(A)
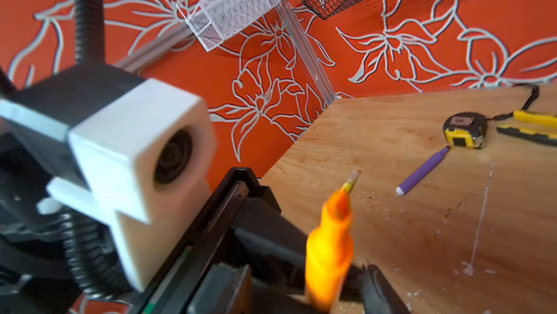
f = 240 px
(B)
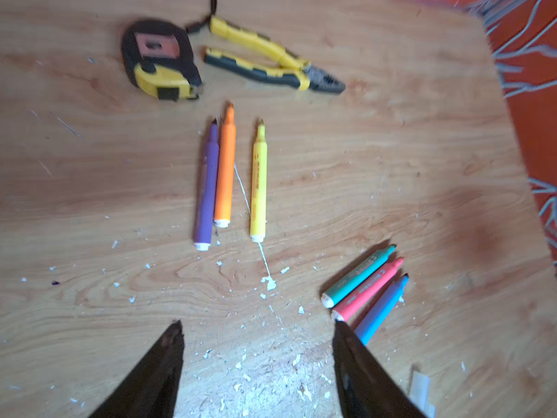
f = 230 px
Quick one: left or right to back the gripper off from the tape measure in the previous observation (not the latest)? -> left
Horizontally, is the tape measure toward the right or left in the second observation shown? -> left
